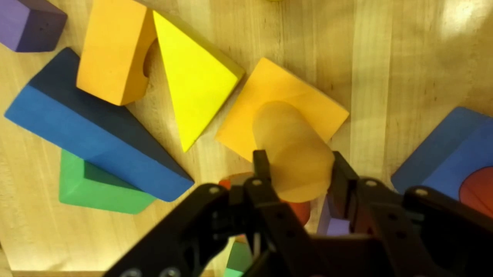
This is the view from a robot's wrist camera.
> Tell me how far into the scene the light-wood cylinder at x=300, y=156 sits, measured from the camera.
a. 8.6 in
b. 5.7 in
b
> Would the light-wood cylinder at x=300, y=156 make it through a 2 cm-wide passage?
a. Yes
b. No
b
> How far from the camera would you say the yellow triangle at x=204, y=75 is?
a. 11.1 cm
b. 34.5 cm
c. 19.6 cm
c
